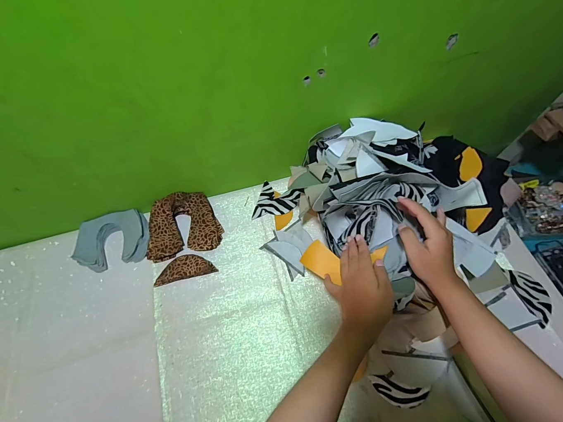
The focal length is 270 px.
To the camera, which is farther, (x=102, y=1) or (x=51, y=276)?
(x=51, y=276)

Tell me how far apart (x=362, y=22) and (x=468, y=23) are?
196 millimetres

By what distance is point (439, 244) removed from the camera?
0.37 m

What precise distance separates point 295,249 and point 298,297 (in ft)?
0.33

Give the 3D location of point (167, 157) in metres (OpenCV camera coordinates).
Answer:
(-0.222, -0.103, 0.520)

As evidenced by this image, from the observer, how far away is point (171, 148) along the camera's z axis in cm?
50.1

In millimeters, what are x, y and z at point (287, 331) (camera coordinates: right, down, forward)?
(11, 233, 519)

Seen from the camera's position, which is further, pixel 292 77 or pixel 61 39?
pixel 292 77

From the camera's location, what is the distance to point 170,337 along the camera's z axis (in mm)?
519

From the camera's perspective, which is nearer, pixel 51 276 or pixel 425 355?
pixel 425 355

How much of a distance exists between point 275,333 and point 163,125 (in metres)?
0.43

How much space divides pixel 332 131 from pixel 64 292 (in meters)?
0.66

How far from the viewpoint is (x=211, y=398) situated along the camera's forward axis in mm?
473

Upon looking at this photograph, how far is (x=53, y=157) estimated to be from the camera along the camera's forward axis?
1.459 feet

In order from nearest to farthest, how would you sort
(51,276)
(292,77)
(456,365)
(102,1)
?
(102,1) < (292,77) < (456,365) < (51,276)

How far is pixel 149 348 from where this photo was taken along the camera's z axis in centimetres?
51.2

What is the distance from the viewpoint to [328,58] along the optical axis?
0.42m

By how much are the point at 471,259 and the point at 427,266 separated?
0.12 meters

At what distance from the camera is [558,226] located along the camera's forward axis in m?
0.66

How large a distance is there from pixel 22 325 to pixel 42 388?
0.14m

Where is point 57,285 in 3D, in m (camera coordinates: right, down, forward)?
(-0.480, 0.161, 0.574)

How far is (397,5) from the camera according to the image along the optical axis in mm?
371

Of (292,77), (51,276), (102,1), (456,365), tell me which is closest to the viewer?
(102,1)
